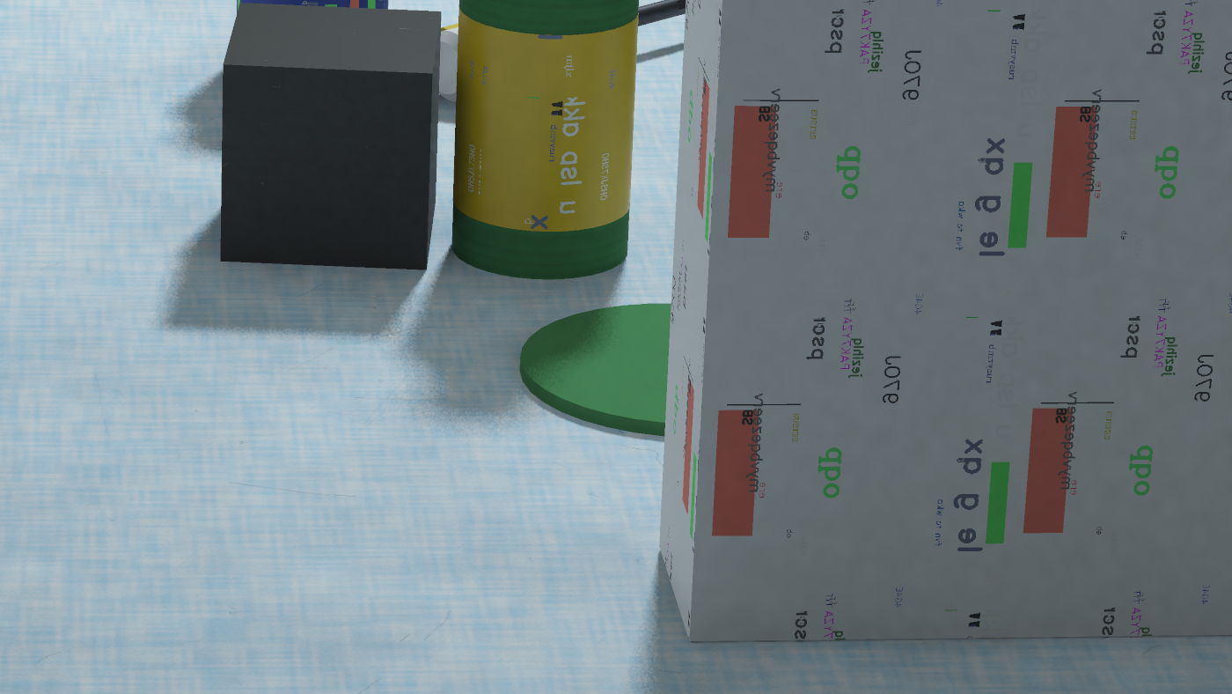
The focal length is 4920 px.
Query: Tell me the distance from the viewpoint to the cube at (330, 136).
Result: Close to 143.6 cm.
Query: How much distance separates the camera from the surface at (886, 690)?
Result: Looks like 119.2 cm.
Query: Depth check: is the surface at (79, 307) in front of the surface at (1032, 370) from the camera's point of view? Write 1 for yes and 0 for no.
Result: 0
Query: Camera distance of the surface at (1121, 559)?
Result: I'd estimate 121.7 cm.
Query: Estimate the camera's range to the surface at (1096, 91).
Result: Depth: 117.1 cm.
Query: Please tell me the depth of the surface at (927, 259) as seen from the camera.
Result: Estimated at 118.2 cm.
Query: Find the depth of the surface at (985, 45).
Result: I'd say 116.4 cm.
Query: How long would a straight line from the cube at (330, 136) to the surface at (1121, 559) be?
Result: About 32.3 cm.
